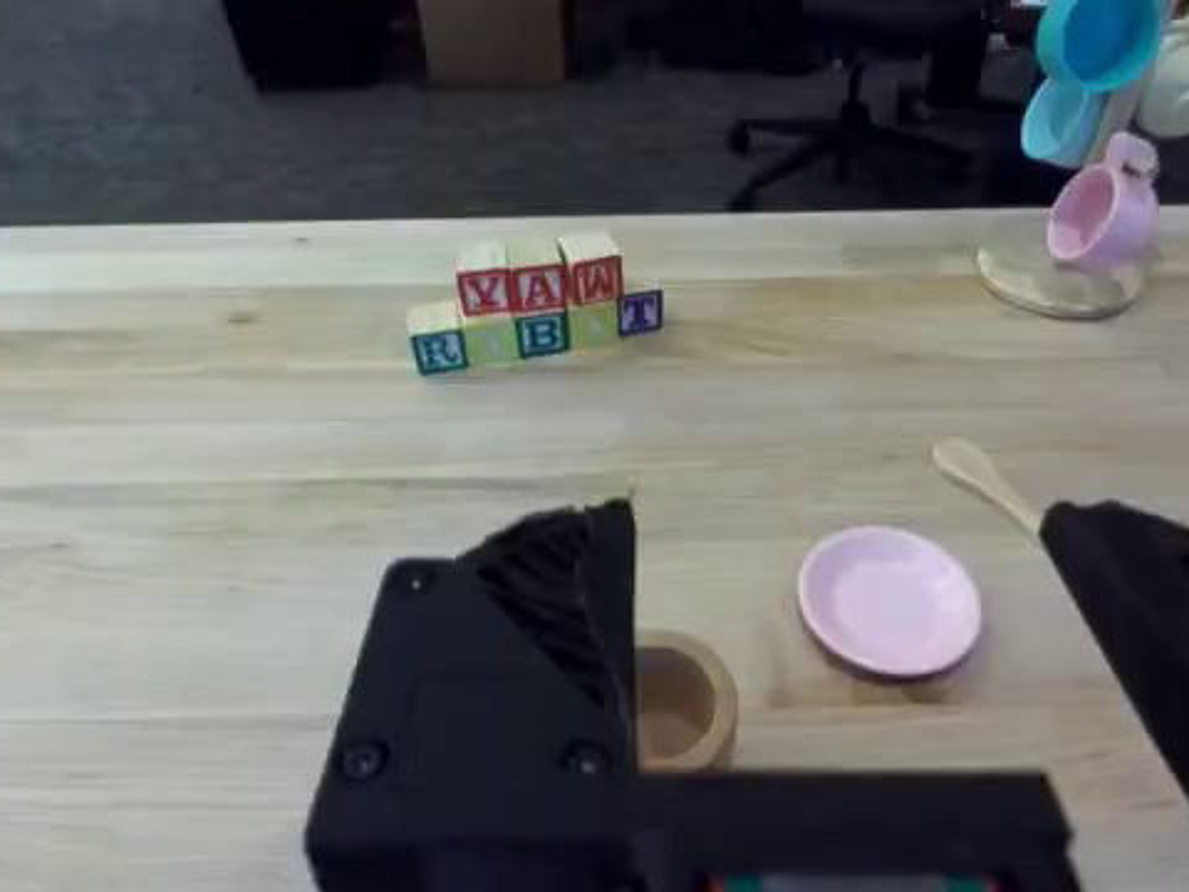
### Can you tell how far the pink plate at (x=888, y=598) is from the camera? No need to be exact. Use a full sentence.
The pink plate at (x=888, y=598) has a depth from the camera of 16 inches.

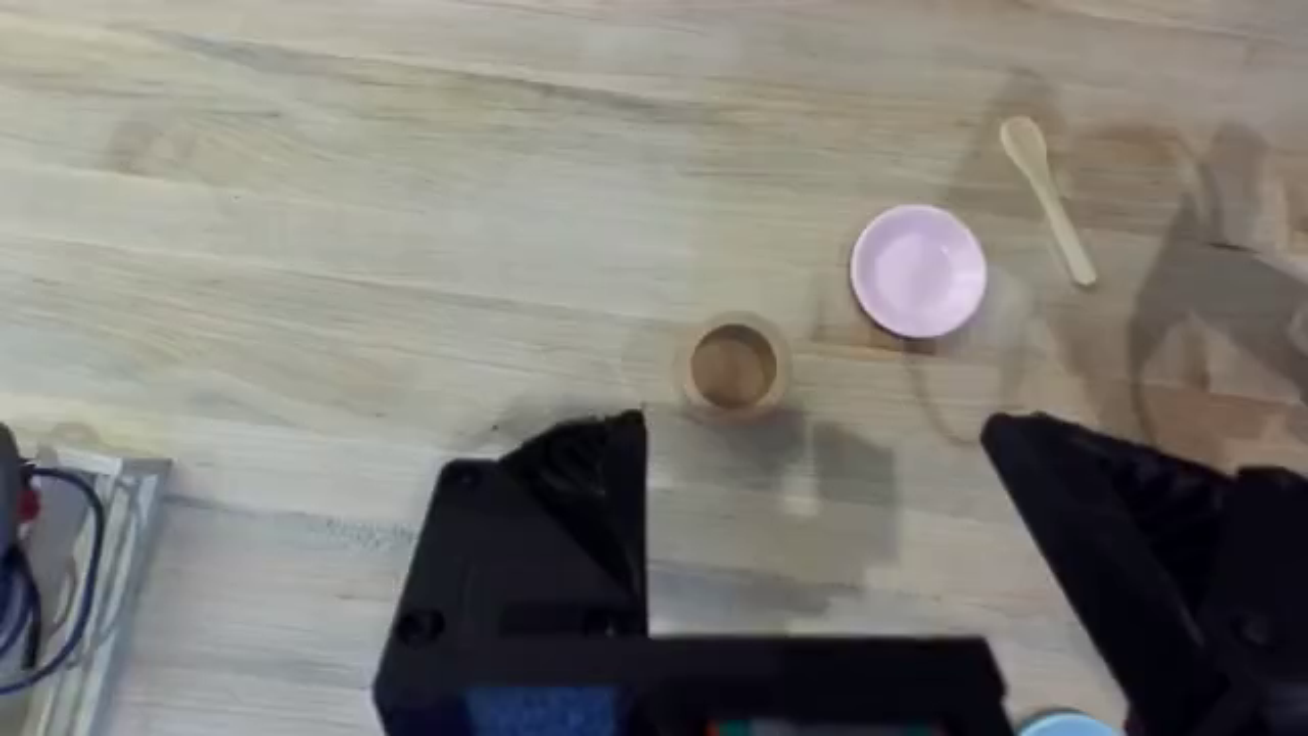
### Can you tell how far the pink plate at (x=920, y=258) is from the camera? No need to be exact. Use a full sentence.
The pink plate at (x=920, y=258) has a depth from the camera of 17 inches.

